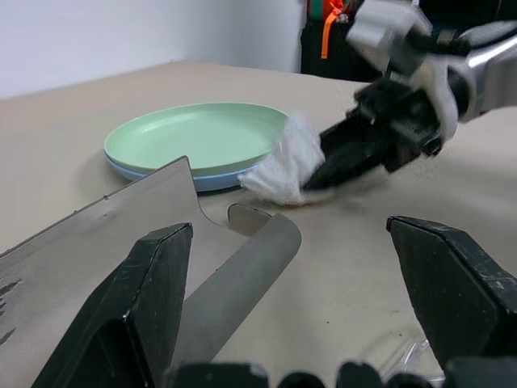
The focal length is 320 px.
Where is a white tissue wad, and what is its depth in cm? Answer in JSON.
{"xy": [277, 179], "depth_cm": 24.6}
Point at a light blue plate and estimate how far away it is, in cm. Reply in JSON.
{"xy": [223, 181], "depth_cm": 27.5}
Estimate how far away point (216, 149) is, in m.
0.35
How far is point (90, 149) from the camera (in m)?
0.37
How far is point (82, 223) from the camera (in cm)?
17.2
